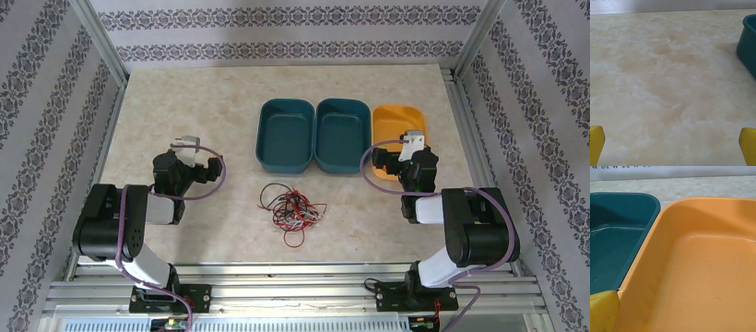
With 10 centimeters more along my pointing direction, would I still be short of the teal bin @ [608, 247]?
Yes
Sideways, where's the teal bin @ [608, 247] compared to the fingertips? Round it. Reply in plain English.
14 centimeters left, roughly.
